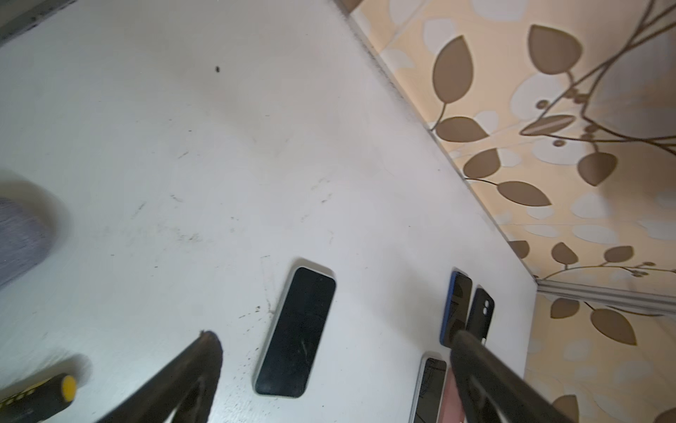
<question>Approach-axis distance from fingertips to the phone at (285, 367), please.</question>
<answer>12.8 centimetres</answer>
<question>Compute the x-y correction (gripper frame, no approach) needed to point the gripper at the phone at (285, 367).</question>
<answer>6.5 centimetres left; 21.8 centimetres down</answer>
